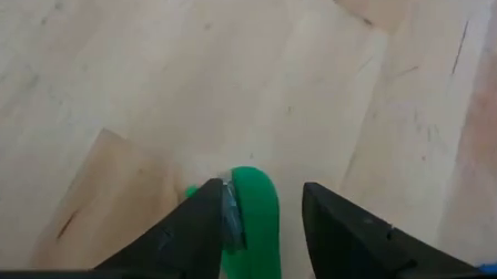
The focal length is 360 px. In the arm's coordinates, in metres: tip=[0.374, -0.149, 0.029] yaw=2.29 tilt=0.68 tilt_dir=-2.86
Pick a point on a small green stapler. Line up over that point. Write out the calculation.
Small green stapler: at (253, 229)
Going straight down, the gripper lands at: (262, 196)
Gap right in the picture ≈ -0.003 m
Gap up in the picture ≈ -0.009 m
Picture right, in the arm's axes = (cos(yaw), sin(yaw)) = (cos(2.29), sin(2.29)) = (-0.659, 0.752)
Picture up, in the arm's axes = (-sin(yaw), cos(yaw)) = (-0.752, -0.659)
Move = gap right × picture right + gap up × picture up = -0.003 × (-0.659, 0.752) + (-0.009) × (-0.752, -0.659) = (0.009, 0.004) m
Goal = tip + move = (0.374, -0.149) + (0.009, 0.004) = (0.383, -0.145) m
Length of the move = √(0.009² + 0.004²) = 0.010 m
Lined up before the move (within 0.02 m)? 0.010 < 0.02, so yes
